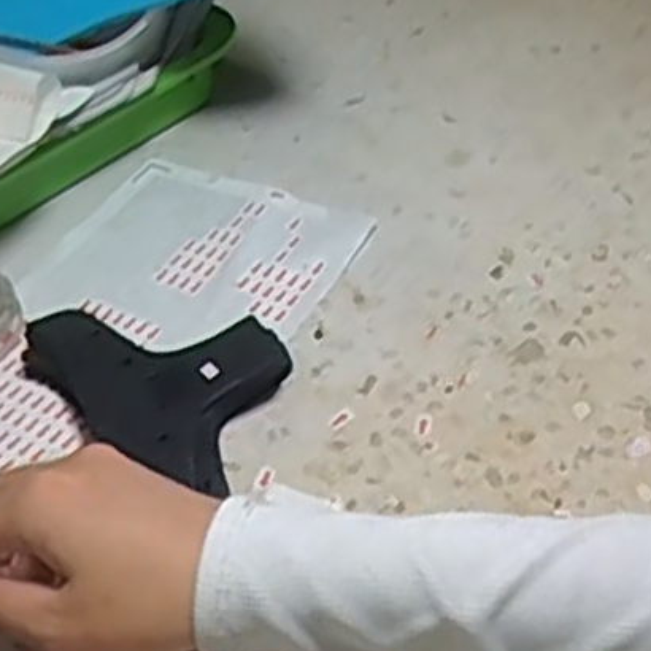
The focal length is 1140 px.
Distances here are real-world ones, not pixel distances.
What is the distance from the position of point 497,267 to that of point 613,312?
2.34 inches

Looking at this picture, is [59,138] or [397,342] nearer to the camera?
[397,342]

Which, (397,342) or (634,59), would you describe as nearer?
(397,342)

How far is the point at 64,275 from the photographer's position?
1.870ft

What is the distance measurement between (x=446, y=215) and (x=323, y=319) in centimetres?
8.9

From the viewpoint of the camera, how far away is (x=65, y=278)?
1.866 ft

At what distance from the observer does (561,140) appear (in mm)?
583

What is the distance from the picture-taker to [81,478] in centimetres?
36.8

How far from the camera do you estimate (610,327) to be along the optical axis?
1.601ft

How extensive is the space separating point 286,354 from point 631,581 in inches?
8.20

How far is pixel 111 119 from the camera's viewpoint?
582 millimetres

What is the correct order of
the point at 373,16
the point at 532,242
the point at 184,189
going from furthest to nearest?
1. the point at 373,16
2. the point at 184,189
3. the point at 532,242

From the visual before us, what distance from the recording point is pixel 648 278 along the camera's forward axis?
505 millimetres

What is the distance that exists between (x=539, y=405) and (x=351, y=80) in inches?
10.28

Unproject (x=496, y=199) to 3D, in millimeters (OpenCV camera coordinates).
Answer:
(85, -63, 558)

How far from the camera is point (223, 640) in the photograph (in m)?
0.341

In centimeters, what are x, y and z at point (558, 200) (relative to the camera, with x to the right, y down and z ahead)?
(11.4, -6.1, 54.9)

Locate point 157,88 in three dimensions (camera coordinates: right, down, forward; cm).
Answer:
(-8.8, -12.5, 60.1)

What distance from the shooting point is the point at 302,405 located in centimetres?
48.7

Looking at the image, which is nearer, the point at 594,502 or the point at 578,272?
the point at 594,502

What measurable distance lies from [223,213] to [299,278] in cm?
6.6

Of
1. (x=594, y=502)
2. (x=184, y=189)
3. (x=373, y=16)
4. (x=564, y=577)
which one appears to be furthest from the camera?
(x=373, y=16)
